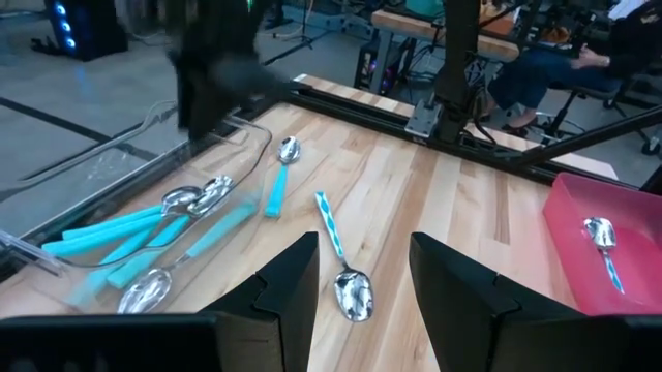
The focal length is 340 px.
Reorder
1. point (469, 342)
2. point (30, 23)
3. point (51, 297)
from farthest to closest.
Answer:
point (30, 23), point (51, 297), point (469, 342)

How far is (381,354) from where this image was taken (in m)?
0.32

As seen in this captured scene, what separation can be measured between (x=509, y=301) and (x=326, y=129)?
62.2cm

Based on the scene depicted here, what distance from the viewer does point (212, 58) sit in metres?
0.27

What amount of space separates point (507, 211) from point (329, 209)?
297 millimetres

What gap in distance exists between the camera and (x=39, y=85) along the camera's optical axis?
233.6cm

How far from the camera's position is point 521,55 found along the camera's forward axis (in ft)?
6.34

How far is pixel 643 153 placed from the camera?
9.694 feet

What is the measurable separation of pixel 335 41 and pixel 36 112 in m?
3.19

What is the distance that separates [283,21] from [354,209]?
4.72 metres

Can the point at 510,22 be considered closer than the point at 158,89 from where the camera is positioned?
Yes

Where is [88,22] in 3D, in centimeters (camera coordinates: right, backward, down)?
(-196.3, -264.2, -133.5)

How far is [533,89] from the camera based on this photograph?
2057 mm

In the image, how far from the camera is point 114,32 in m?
2.85

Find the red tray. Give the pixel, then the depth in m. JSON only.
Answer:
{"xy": [579, 248], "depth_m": 0.426}

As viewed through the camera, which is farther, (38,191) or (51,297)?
(38,191)

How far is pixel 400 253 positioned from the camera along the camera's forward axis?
1.420 feet

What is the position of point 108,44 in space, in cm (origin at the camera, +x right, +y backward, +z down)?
(-195.0, -285.4, -124.5)
